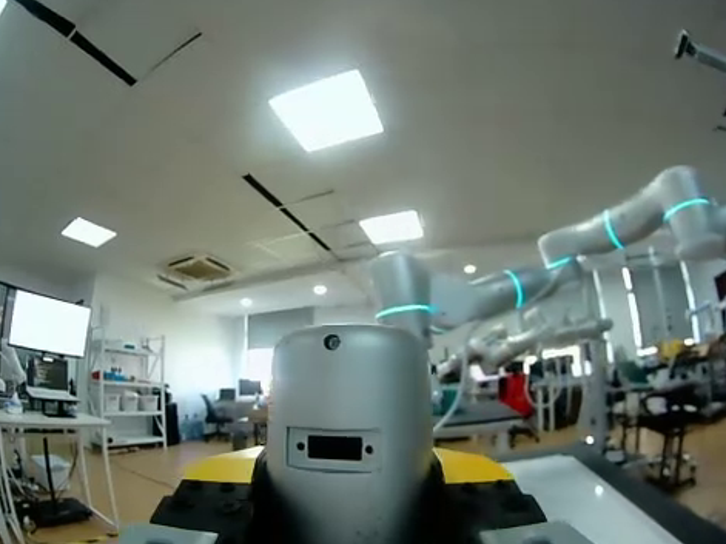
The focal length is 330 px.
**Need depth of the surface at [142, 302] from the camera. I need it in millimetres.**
4337 mm

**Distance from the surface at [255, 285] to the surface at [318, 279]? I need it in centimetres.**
96 cm

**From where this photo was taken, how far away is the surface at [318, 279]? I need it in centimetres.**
467 cm

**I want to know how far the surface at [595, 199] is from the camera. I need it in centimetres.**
289 cm

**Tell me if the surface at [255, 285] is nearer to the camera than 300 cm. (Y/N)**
N

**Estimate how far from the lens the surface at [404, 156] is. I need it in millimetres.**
2496 mm

